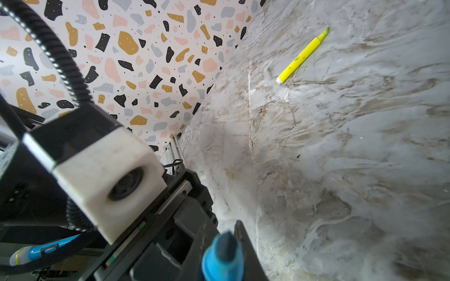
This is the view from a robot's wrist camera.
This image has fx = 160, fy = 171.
> If the yellow pen seen at (301, 57) and the blue pen seen at (223, 262) traded places in a tray, with the blue pen seen at (223, 262) moving to where the yellow pen seen at (301, 57) is, which way in the image would the blue pen seen at (223, 262) move, left or right?
Options: right | left
right
> If the wrist camera were rolled a half turn about its viewing axis before the shot, which side of the blue pen seen at (223, 262) would the yellow pen seen at (301, 57) appear on, right or left?
Options: left | right
left
